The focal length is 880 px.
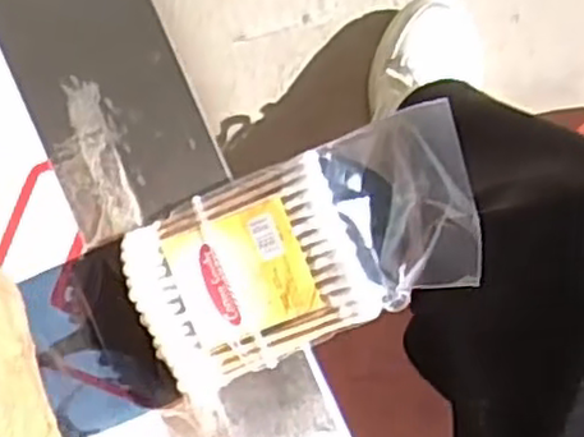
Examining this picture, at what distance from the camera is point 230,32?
781 millimetres

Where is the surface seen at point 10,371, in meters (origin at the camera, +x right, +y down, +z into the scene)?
(-0.079, 0.043, 0.246)

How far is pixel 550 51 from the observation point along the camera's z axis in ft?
2.627

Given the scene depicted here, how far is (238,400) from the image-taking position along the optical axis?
1.016 feet

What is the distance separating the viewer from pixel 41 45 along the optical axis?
316 mm

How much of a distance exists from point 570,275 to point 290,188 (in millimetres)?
102

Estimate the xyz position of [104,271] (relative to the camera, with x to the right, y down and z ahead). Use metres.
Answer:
(-0.067, 0.019, 0.311)

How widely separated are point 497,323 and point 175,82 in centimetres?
14.9

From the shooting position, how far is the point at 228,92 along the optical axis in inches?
30.55

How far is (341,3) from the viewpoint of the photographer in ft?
2.613

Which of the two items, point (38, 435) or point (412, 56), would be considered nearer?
point (38, 435)

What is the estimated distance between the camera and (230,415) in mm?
309

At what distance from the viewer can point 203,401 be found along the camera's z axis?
30.5cm

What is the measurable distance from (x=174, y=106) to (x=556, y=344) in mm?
158

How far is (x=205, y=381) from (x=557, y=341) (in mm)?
123

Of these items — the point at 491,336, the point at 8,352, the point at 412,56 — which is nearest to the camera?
the point at 8,352

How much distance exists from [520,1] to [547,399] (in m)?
0.589

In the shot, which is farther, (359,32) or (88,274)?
(359,32)

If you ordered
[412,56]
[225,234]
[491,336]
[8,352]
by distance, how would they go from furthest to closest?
[412,56], [491,336], [225,234], [8,352]

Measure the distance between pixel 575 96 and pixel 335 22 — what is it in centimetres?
22.8

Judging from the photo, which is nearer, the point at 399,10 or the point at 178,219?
the point at 178,219

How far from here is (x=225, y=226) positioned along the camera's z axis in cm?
29.9

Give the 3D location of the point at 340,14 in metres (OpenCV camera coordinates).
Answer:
(0.044, -0.183, 0.794)
